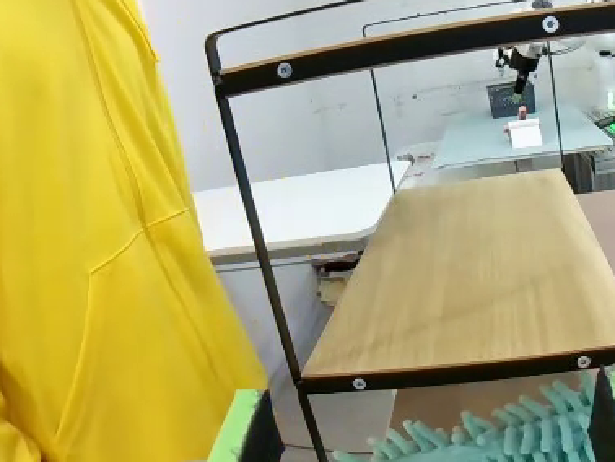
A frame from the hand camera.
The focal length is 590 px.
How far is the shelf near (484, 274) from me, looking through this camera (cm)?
about 41.0 cm
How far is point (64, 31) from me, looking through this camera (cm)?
about 51.4 cm
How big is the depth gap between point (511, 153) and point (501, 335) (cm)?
about 145.8 cm
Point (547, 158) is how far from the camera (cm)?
about 177.8 cm
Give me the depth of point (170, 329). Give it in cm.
about 57.8 cm
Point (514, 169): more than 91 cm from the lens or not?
yes
